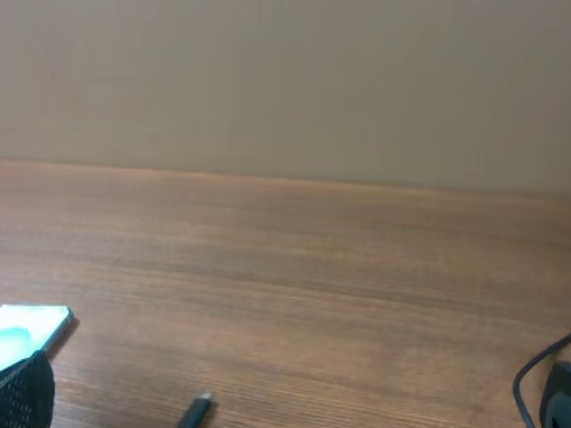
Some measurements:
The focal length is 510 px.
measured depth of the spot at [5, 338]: 386 millimeters.
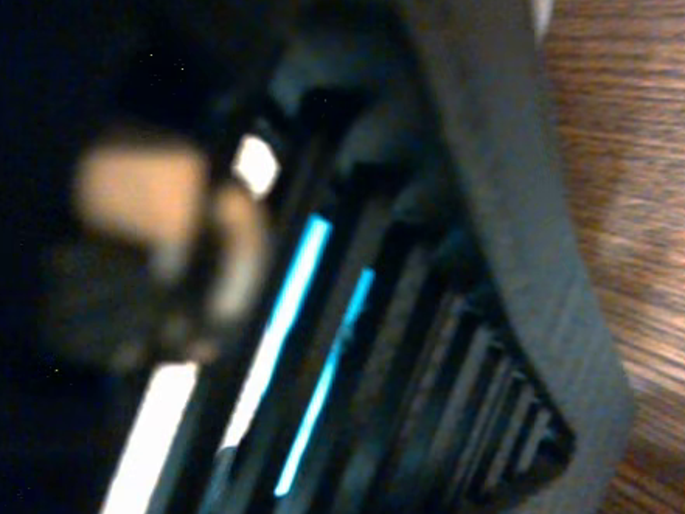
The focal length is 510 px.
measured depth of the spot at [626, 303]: 79 millimeters.
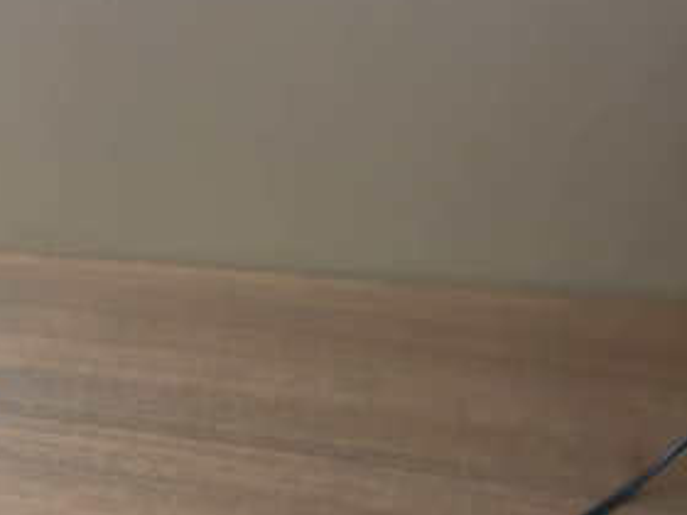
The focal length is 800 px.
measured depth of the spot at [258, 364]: 502 millimeters.
